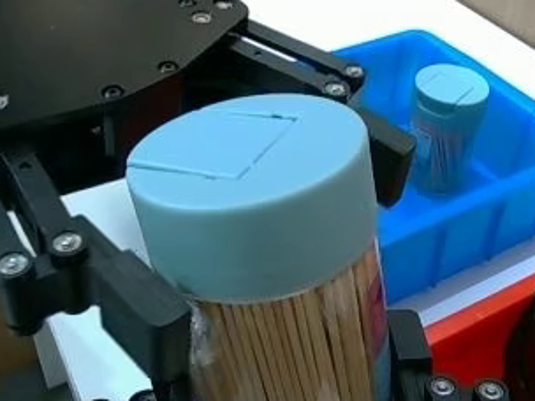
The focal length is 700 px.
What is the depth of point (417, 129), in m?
0.47
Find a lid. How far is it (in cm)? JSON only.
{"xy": [250, 187], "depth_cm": 11.6}
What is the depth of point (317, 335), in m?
0.13
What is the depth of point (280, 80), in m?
0.18
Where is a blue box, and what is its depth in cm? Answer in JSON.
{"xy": [435, 238], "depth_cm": 39.2}
